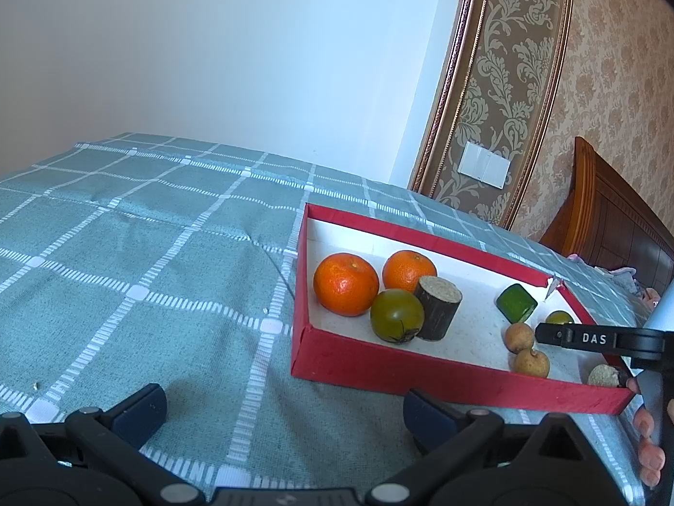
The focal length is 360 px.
required jaw opening for the orange at (x=344, y=279) = 4.2 cm
3D distance between the cloth at (x=121, y=263) and the green tomato at (x=395, y=311) = 18.9 cm
